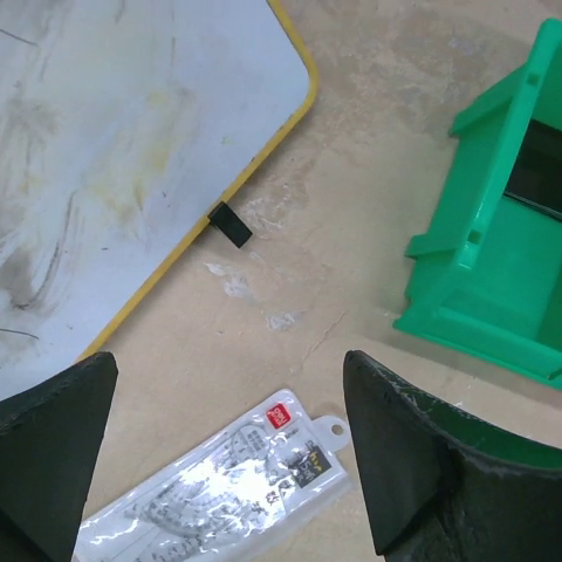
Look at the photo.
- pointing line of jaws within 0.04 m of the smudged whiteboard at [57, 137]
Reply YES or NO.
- NO
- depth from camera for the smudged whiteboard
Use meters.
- 0.22 m
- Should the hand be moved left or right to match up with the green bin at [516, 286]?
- right
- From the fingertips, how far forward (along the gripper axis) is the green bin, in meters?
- 0.13 m
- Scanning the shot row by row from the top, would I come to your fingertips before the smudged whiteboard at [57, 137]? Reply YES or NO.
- NO
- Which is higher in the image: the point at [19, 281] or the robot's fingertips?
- the point at [19, 281]
